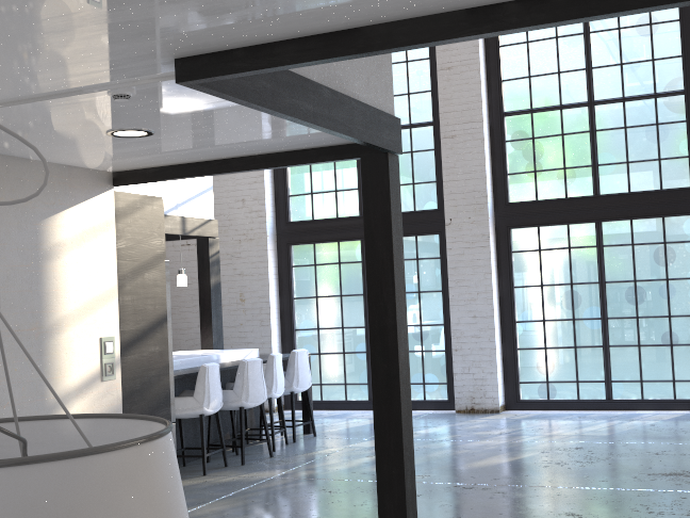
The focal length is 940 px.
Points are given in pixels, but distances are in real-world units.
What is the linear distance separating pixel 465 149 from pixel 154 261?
6025 mm

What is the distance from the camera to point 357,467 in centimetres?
810

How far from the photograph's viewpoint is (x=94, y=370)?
5.49 meters

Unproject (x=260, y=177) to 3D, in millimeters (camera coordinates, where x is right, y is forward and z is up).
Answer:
(-1126, 12583, 1084)

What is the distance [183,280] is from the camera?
395 inches

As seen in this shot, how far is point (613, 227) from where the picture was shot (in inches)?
434

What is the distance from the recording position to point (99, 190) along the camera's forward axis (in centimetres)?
563

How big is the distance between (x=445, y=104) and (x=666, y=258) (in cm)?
318

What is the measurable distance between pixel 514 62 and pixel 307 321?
4.29 metres

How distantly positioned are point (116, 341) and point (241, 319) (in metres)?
6.98

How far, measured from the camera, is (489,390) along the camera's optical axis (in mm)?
11261

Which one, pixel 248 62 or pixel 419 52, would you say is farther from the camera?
pixel 419 52

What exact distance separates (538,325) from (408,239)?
1979mm

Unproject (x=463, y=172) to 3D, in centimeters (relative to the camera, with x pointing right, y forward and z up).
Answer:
(144, 1144, 105)

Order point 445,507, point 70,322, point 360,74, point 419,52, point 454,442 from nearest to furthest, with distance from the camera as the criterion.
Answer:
point 360,74 → point 70,322 → point 445,507 → point 454,442 → point 419,52

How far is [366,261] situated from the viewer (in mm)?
4917

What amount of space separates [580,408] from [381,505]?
674cm

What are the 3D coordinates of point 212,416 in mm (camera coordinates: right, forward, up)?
(-1231, 8795, -1459)

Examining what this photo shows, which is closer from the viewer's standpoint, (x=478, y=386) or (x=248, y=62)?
(x=248, y=62)

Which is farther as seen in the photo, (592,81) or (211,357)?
(592,81)

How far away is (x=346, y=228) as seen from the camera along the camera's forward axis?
12.3 meters

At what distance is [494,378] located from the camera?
11.2 meters

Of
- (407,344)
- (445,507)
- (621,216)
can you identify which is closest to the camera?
(407,344)
